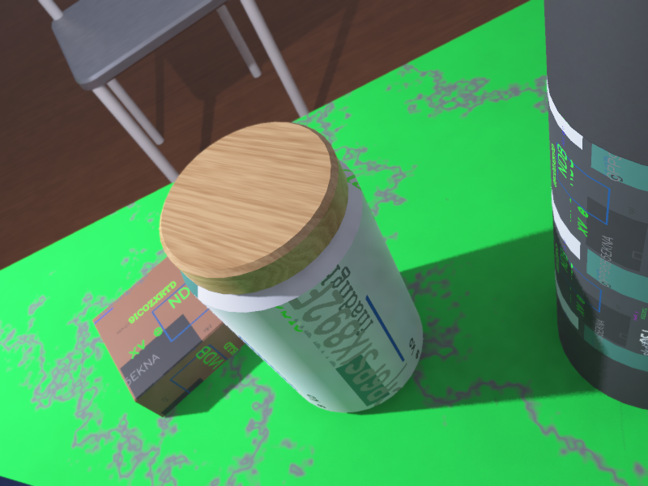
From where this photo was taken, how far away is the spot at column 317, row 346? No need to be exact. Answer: 21 centimeters
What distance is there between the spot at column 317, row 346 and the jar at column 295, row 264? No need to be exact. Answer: 5 centimeters
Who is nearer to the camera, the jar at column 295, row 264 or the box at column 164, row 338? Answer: the jar
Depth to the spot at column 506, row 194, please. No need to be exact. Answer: 31 centimeters
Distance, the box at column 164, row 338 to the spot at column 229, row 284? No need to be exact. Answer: 14 centimeters
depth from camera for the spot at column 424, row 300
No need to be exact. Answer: 29 centimeters
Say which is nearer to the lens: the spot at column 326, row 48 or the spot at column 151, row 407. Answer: the spot at column 151, row 407
